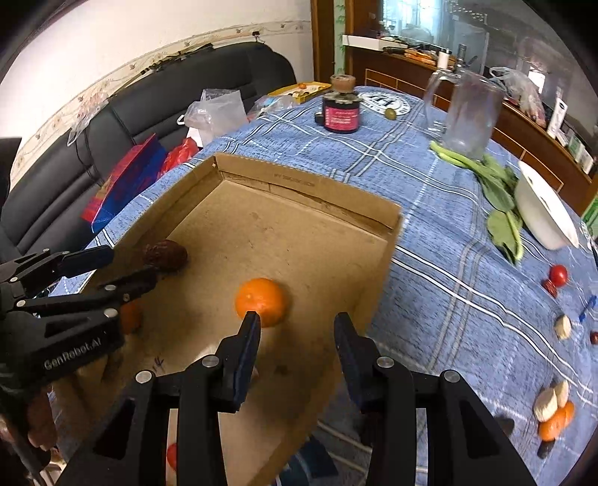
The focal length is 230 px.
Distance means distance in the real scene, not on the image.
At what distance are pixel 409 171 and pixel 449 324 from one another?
191 mm

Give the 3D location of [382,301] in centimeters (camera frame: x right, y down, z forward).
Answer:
(6.7, 3.3, 16.5)

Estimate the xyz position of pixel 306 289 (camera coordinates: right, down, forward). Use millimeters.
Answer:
(8, 24, 172)

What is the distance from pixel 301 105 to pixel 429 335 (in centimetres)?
41.1

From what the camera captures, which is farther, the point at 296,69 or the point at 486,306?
the point at 296,69

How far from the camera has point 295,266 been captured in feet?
0.600

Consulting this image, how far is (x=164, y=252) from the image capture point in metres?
0.173

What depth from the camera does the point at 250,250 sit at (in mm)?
193

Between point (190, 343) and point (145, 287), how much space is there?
53mm

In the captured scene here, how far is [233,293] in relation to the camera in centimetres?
17.2

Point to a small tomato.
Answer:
(558,274)

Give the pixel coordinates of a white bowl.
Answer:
(541, 213)

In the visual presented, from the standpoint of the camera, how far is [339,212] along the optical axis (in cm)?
19.9

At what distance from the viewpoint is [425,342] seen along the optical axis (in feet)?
0.472

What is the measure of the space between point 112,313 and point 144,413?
0.063m

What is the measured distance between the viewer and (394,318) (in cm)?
15.7

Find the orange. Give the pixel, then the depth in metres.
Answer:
[261, 302], 0.142 metres

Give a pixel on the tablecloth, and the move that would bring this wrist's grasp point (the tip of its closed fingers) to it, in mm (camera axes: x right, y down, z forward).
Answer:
(429, 224), offset (132, -70, 69)

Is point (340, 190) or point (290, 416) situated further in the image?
point (340, 190)

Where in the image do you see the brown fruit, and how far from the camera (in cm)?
(166, 254), 17.3 cm

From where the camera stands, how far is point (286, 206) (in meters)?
0.220
